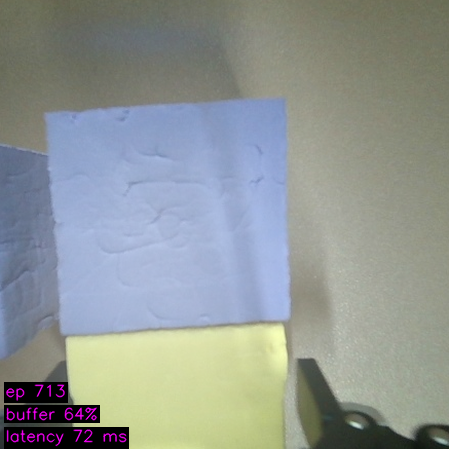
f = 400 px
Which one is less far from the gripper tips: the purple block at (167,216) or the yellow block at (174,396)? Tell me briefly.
The yellow block sits closer.
